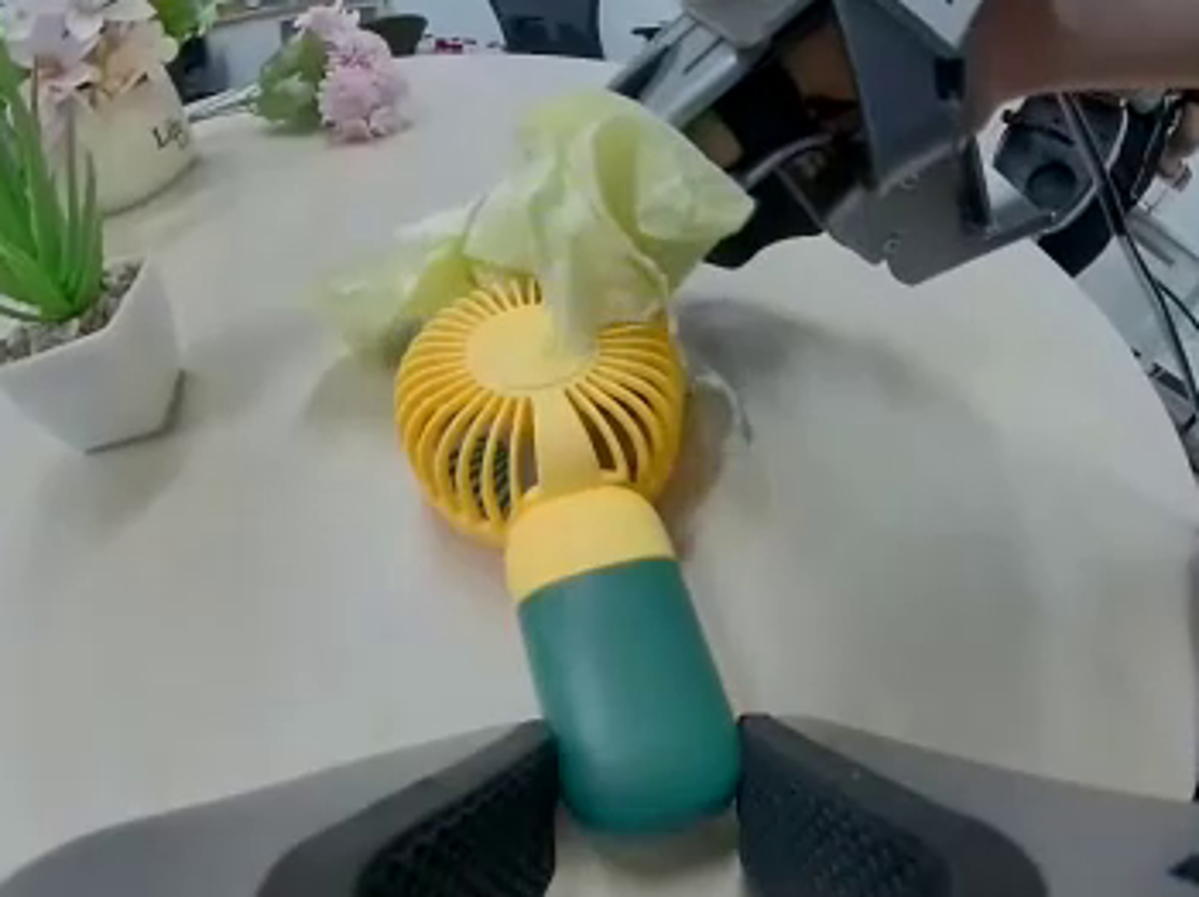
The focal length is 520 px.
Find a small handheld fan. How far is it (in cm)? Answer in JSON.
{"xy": [508, 415], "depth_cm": 12.3}
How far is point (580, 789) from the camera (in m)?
0.10
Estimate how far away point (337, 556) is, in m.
0.13
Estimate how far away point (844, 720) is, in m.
0.12
